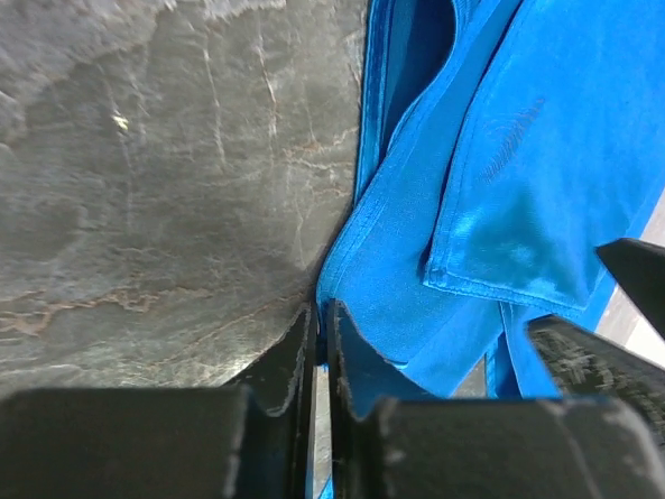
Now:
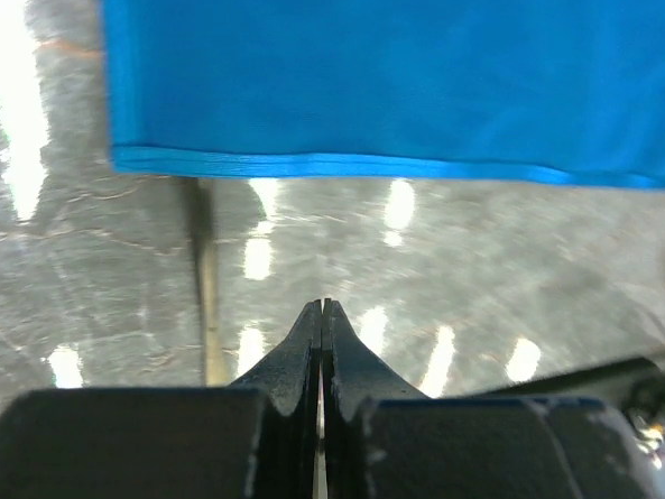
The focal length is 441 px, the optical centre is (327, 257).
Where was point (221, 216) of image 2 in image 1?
out of view
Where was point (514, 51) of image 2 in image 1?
out of view
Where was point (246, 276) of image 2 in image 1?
out of view
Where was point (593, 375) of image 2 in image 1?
out of view
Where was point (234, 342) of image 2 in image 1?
out of view
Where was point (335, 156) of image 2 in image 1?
out of view
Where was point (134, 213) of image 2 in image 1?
out of view
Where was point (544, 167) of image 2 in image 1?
out of view
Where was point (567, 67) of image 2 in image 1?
out of view
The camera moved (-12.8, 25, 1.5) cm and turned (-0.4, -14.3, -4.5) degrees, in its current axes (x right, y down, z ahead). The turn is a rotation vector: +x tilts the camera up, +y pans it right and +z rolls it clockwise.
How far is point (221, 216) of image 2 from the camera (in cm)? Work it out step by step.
Same point in image 1: out of view, so can't triangulate
Depth ≈ 16.5 cm
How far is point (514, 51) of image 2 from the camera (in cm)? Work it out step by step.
Same point in image 1: out of view, so can't triangulate
Depth ≈ 18.0 cm
